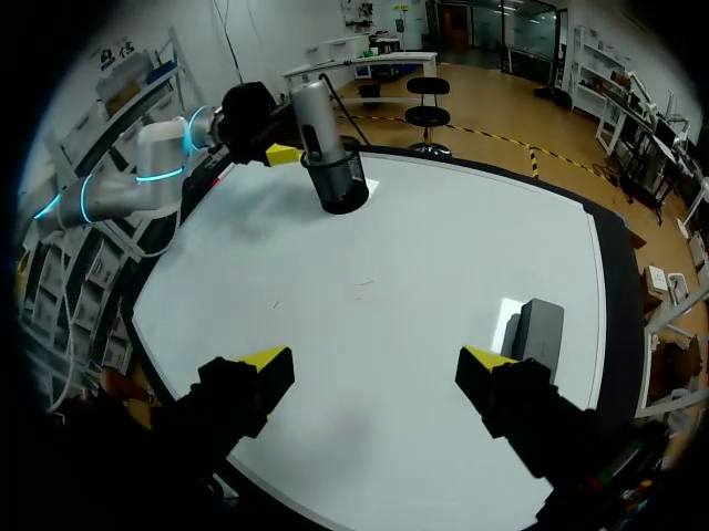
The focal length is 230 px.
How far away from the viewer does point (341, 258) sit (inches)? Number only.
12.6
What depth would a depth sensor at the camera report for point (352, 293) (inches)? Number only.
11.3
Camera-to-point (237, 272) range (inches)? Number only.
13.4
How do point (267, 279) and point (444, 166) compare, which is closer to the camera?
point (267, 279)
